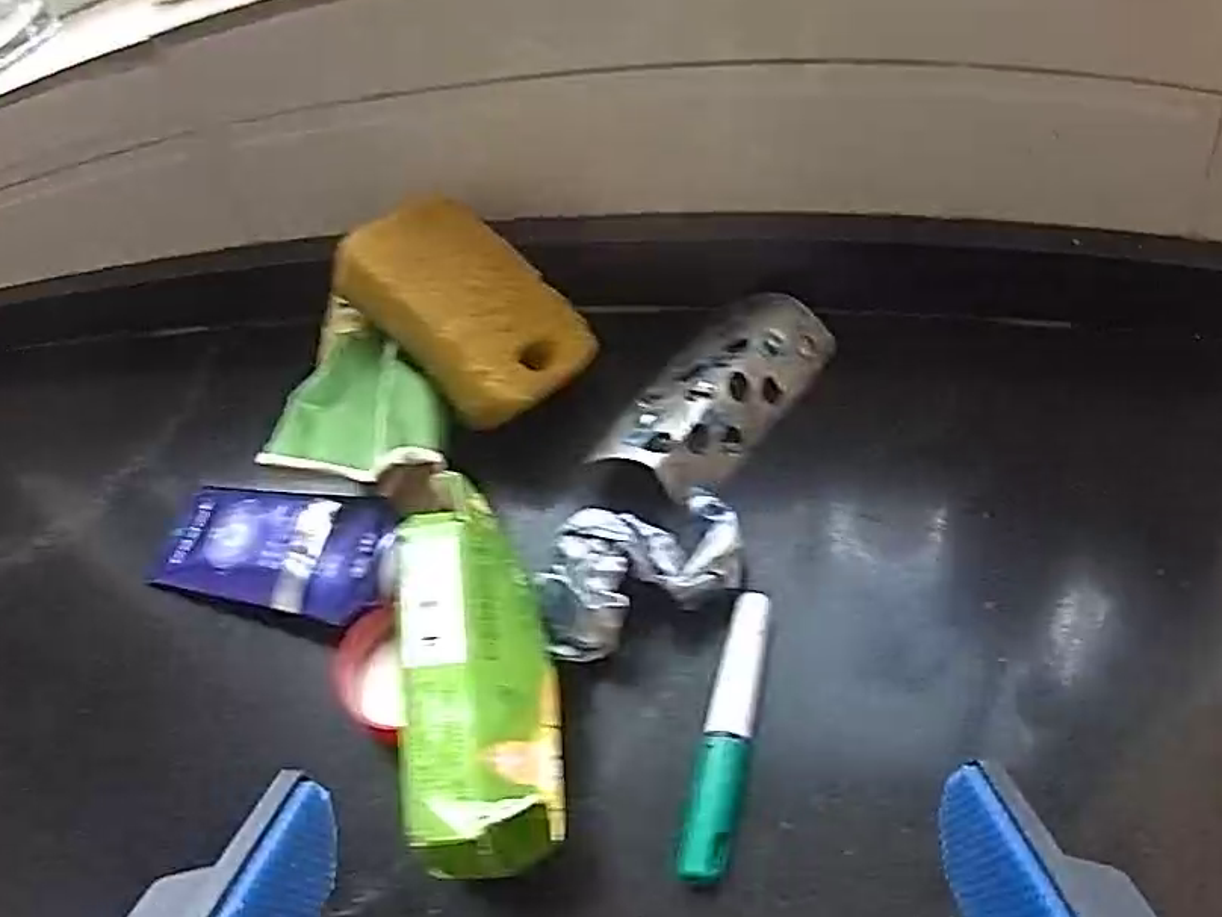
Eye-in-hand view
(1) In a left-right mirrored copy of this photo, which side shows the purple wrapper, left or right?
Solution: right
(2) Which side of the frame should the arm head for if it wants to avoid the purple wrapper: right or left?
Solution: right
